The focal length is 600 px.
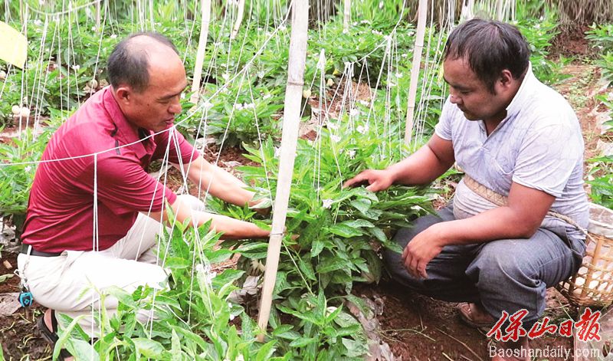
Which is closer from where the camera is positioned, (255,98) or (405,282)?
(405,282)

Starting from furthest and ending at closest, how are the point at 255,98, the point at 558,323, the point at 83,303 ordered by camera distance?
1. the point at 255,98
2. the point at 558,323
3. the point at 83,303

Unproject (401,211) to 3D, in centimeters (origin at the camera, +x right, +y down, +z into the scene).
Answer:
(37, 12, 233)

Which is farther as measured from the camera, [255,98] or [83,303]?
[255,98]

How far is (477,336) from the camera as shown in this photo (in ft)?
7.85

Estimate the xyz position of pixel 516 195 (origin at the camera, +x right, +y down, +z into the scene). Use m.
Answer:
(0.68, 0.05, 1.95)

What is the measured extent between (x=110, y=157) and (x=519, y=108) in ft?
4.34

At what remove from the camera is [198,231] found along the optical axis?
5.71ft

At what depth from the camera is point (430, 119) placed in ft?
12.2

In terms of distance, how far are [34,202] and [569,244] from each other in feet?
6.02

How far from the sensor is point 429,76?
13.4 ft

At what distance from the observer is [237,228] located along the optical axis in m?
1.90

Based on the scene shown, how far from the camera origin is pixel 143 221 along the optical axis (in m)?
2.33

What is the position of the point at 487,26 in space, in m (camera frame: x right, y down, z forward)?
(0.59, -0.50, 1.95)

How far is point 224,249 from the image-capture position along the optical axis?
183 centimetres

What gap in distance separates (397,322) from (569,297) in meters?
0.67

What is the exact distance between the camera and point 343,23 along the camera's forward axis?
5.50m

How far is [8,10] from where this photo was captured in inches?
180

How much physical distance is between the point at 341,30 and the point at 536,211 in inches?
143

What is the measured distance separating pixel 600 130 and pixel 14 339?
3.91 meters

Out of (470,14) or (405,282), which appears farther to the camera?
(470,14)

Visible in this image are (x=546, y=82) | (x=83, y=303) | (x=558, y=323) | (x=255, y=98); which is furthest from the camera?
(x=546, y=82)

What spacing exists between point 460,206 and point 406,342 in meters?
0.56
